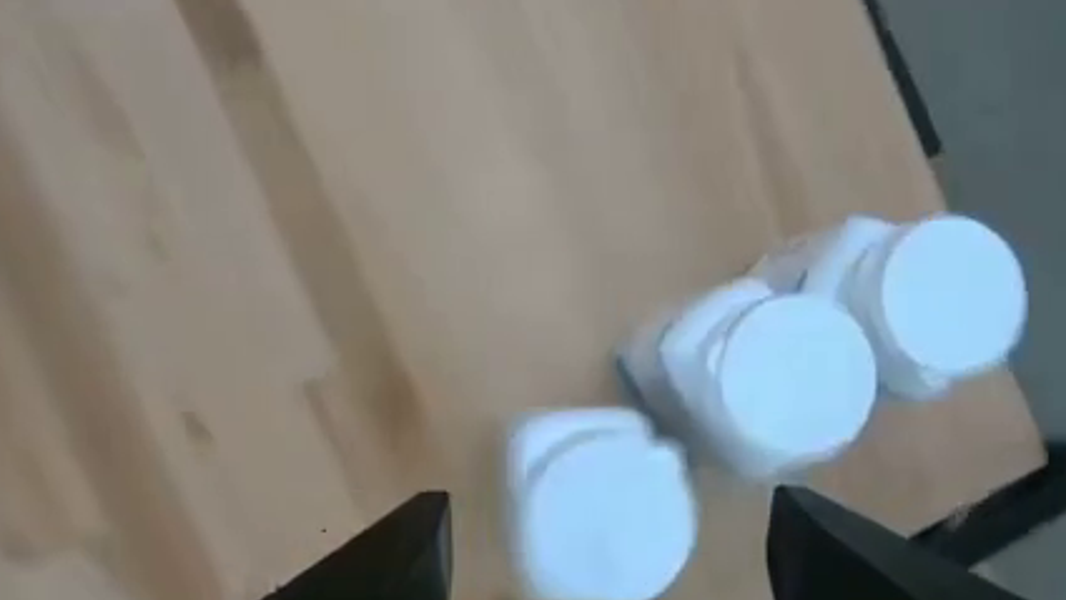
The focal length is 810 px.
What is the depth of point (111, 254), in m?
0.379
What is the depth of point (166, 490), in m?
0.381
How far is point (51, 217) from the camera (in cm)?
37.5
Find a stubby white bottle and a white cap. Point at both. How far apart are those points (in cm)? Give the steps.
Stubby white bottle: at (924, 277), depth ≈ 18.9 cm
White cap: at (791, 367), depth ≈ 18.2 cm
Gap across the image ≈ 4.0 cm
Depth gap = 18.9 - 18.2 = 0.7 cm
Straight-line distance = sqrt(gap across the image^2 + depth gap^2) = sqrt(4.0^2 + 0.7^2) = 4.1 cm
